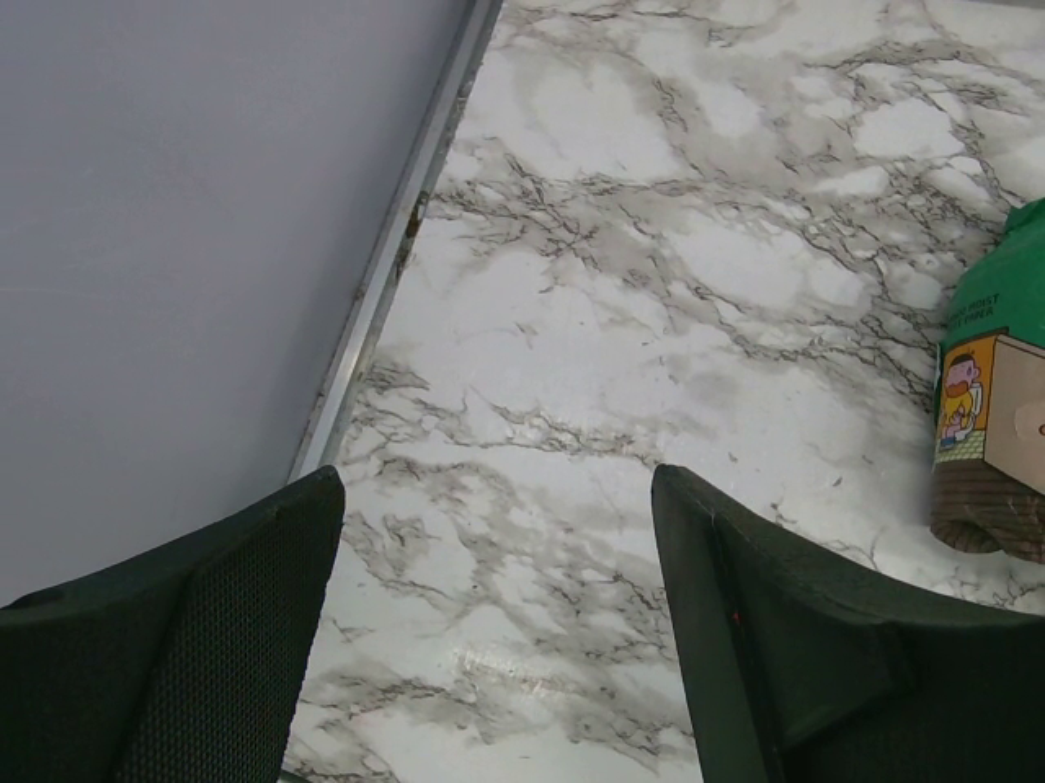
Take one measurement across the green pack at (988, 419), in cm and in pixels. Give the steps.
Real size ≈ 13.7 cm
Opposite edges: (988, 255), (988, 550)
Size in pixels = 550 - 255 = 295 px
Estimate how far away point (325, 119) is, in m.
0.33
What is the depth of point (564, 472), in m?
0.36
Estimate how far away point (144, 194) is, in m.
0.24
